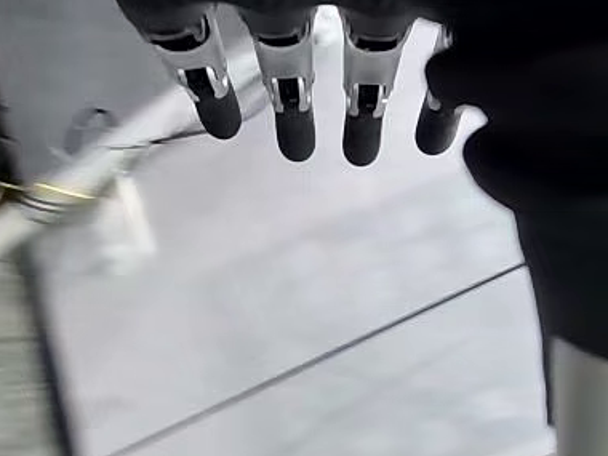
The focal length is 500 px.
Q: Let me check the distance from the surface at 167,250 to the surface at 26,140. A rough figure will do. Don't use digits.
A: Fourteen inches
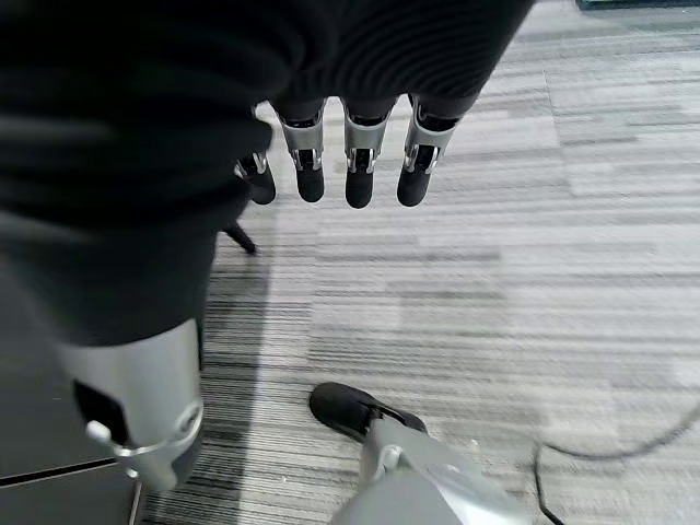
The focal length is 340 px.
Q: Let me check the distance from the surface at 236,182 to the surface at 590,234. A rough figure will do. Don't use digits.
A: Twenty-nine inches
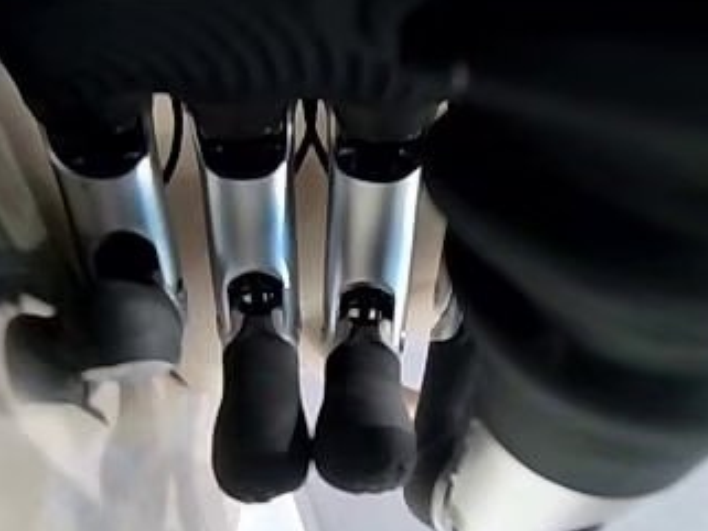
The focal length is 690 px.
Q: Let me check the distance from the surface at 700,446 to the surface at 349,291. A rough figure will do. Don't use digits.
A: Three inches
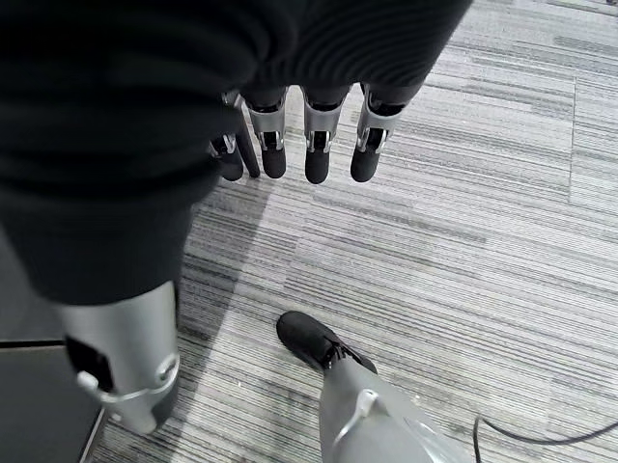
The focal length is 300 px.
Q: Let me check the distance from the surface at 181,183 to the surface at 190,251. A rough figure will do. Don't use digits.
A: Twenty-four inches
